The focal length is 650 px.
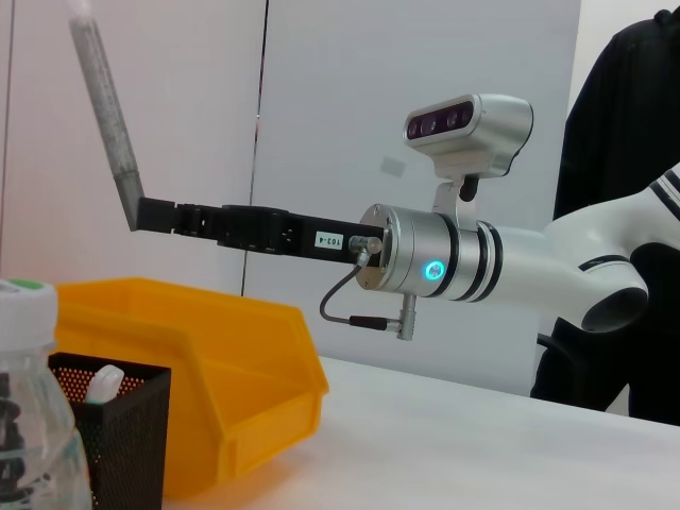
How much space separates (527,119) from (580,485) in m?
0.31

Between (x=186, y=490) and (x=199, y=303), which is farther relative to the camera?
(x=199, y=303)

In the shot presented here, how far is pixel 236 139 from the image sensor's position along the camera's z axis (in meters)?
0.86

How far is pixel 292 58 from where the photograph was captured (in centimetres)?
88.7

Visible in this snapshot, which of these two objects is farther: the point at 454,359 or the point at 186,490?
the point at 454,359

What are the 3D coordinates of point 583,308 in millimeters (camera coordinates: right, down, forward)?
(193, 39, 501)

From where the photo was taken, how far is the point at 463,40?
0.82 metres

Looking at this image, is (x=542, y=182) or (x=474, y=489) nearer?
(x=474, y=489)

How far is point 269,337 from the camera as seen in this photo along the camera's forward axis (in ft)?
1.77

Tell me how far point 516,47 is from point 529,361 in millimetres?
390

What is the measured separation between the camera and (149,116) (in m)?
0.69

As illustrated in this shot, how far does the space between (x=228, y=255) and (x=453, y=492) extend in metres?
0.48

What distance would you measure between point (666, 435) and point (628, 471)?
5.76 inches

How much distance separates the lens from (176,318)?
0.57m

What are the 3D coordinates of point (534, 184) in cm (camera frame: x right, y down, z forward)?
(24.9, -9.0, 80.1)

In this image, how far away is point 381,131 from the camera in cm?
85.3

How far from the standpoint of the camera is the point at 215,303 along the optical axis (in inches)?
21.98
